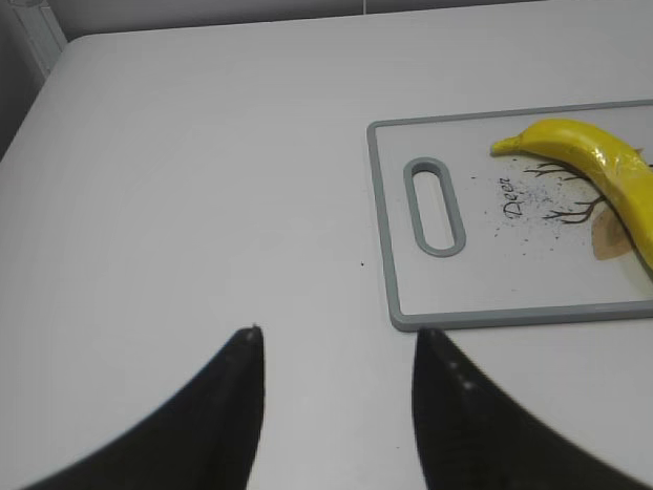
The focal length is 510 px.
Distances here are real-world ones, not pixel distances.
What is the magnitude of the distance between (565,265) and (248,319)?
23.9 cm

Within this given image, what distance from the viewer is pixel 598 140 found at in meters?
0.42

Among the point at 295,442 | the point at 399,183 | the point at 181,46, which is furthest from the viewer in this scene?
the point at 181,46

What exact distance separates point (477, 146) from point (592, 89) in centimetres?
15.1

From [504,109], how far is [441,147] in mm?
88

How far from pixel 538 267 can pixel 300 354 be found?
18.7 centimetres

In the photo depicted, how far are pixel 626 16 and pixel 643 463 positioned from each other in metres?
0.51

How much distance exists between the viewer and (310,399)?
345 millimetres

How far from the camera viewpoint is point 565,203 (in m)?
0.42

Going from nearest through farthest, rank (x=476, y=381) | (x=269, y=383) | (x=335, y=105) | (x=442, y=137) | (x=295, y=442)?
(x=476, y=381) → (x=295, y=442) → (x=269, y=383) → (x=442, y=137) → (x=335, y=105)

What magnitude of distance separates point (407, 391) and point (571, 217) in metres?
0.20

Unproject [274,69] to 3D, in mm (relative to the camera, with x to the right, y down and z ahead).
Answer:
(-58, -197, 576)

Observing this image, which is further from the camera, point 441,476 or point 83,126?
point 83,126

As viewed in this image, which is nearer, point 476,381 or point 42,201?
point 476,381

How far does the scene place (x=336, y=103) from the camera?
0.53 metres

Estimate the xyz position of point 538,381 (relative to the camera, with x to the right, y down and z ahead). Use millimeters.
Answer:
(138, 89, 341)

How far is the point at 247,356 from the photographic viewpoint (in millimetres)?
101

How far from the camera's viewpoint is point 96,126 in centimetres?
53.6

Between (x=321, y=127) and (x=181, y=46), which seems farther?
(x=181, y=46)

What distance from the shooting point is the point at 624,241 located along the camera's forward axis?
0.40 m

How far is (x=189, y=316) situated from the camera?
1.277 feet

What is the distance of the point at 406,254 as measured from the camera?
1.322 feet

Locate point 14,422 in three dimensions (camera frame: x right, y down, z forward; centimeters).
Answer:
(-20.7, 11.7, 34.9)
